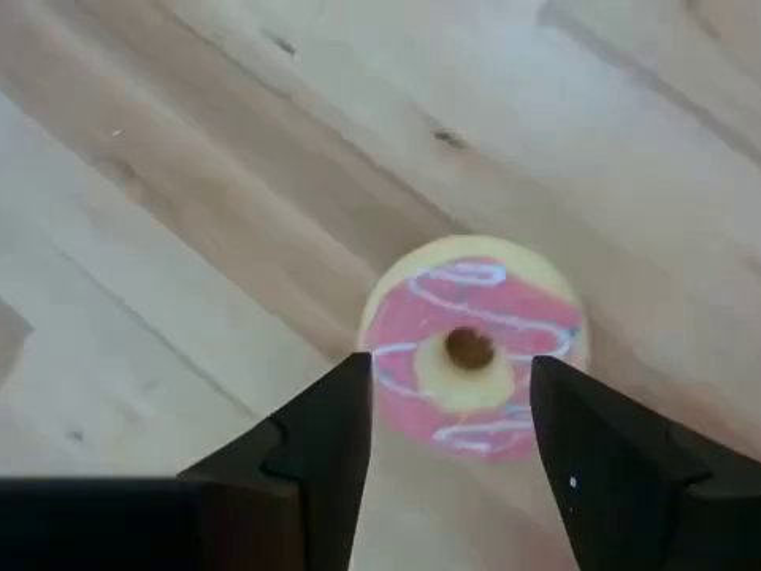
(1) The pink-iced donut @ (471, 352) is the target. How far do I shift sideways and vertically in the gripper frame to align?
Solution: 1.3cm right, 3.1cm down
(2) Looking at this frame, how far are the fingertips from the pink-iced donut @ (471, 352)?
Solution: 7.6cm
